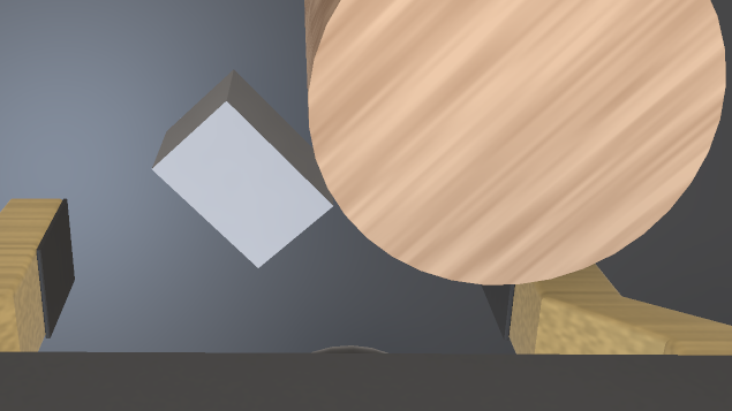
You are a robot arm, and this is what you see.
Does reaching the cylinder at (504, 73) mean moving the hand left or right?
Right, as far as I can tell.
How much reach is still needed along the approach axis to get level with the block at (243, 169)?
Around 0.8 cm to go.
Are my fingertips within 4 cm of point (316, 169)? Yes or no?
Yes.
